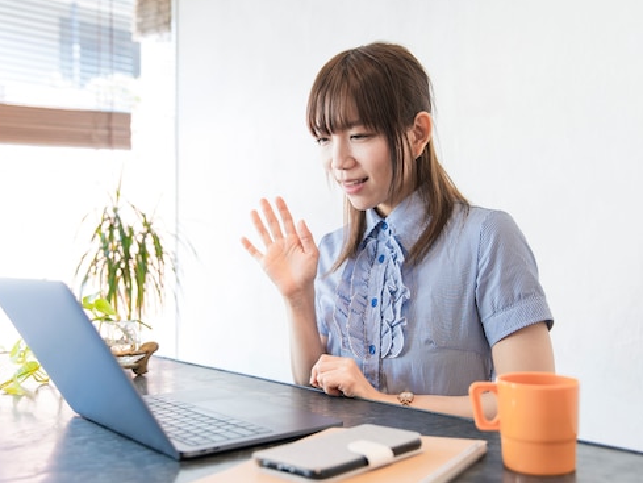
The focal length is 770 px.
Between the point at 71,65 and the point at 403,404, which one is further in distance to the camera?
the point at 71,65

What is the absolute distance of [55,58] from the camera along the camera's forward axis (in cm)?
388

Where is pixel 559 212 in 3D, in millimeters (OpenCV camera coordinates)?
(725, -88, 2378)

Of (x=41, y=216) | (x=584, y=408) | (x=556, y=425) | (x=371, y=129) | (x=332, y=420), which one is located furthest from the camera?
(x=41, y=216)

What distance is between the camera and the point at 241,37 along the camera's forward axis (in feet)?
11.9

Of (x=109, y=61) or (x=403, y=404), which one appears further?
(x=109, y=61)

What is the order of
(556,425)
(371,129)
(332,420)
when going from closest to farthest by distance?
(556,425)
(332,420)
(371,129)

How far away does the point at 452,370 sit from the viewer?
150 centimetres

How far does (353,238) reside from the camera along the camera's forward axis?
65.8 inches

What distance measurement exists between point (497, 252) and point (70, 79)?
3083mm

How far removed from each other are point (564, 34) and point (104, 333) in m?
1.64

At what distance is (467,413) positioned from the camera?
1.37 meters

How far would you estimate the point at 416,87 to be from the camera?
5.11ft

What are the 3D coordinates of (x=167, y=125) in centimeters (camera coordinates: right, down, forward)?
(-82, -62, 413)

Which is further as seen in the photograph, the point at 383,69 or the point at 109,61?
the point at 109,61

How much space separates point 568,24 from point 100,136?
255 centimetres

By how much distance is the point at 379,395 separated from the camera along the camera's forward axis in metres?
1.32

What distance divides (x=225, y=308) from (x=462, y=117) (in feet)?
5.34

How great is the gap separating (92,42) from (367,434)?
3.67 meters

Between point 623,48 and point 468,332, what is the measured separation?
45.5 inches

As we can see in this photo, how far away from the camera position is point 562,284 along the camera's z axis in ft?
7.81

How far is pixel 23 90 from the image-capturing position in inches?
149

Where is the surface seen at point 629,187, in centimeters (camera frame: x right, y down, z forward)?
(86, -15, 220)
